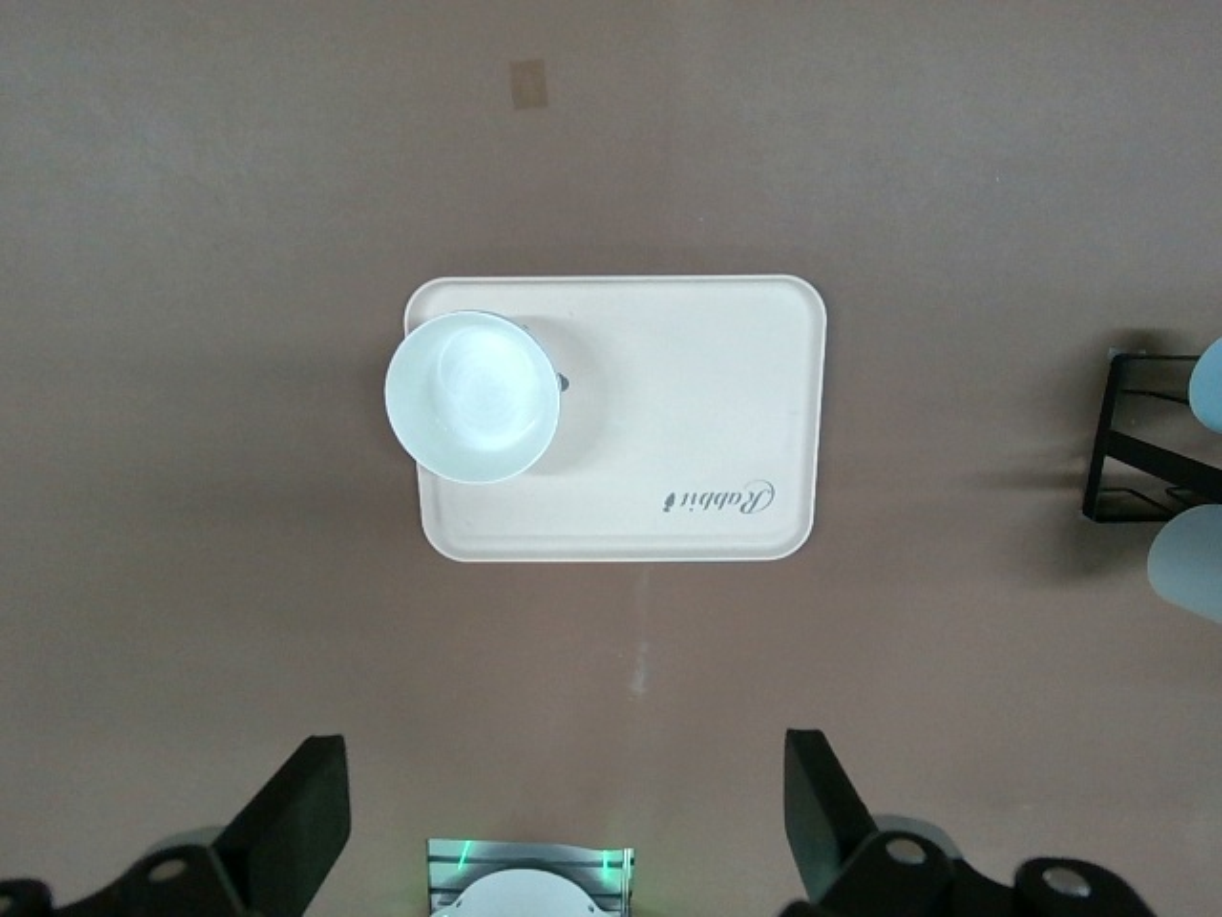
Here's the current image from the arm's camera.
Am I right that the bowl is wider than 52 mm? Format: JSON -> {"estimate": true}
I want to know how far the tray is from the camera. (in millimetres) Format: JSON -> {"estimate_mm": 557}
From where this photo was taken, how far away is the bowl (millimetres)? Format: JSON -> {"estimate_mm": 544}
